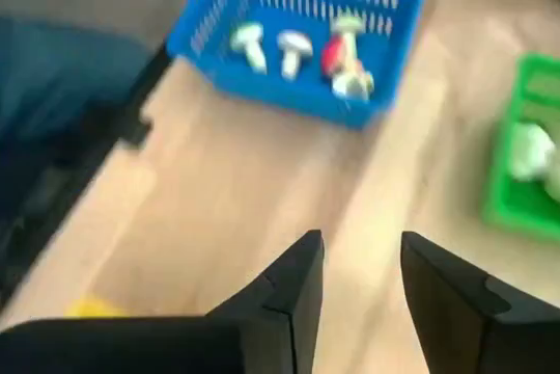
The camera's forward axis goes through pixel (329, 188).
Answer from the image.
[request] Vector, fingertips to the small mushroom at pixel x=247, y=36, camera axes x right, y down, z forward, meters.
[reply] [-0.076, -0.138, 0.155]
